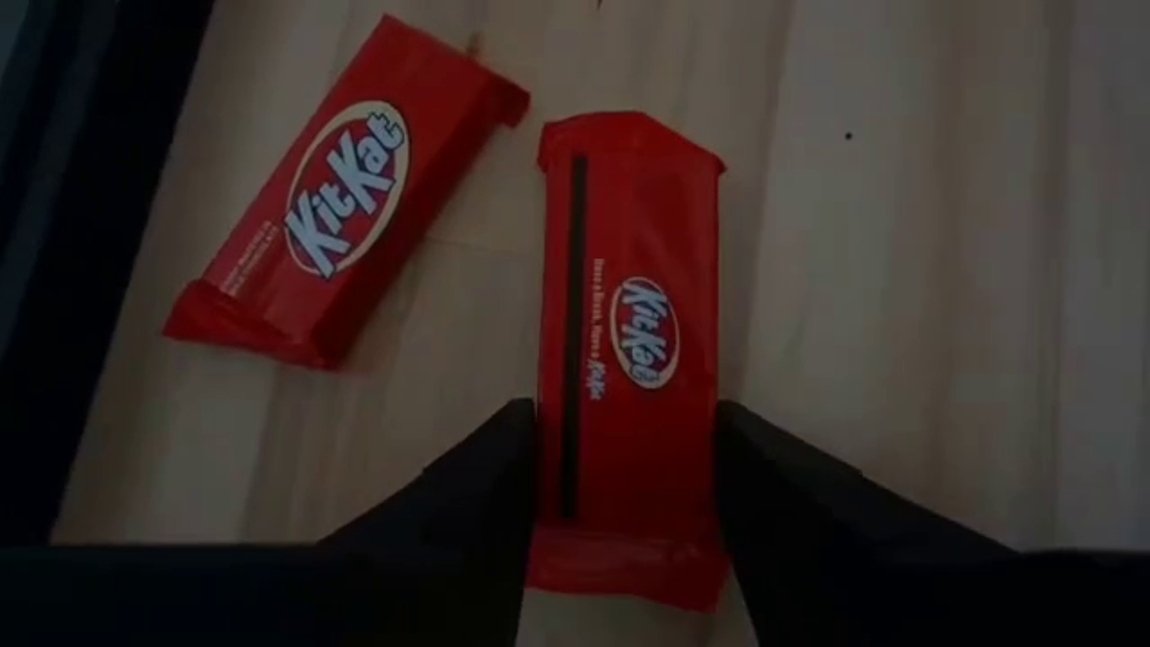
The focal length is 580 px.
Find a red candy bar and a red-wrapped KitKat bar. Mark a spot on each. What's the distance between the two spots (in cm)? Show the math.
Red candy bar: at (629, 541), depth ~ 8.9 cm
Red-wrapped KitKat bar: at (284, 293), depth ~ 9.9 cm
Gap in the image plane ~ 7.0 cm
Depth gap = 9.9 - 8.9 = 1.0 cm
Distance = sqrt(gap in the image plane**2 + depth gap**2) = sqrt(7.0**2 + 1.0**2) = 7.1 cm
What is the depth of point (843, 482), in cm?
7.3
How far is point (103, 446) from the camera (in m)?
0.109
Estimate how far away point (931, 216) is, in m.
0.101
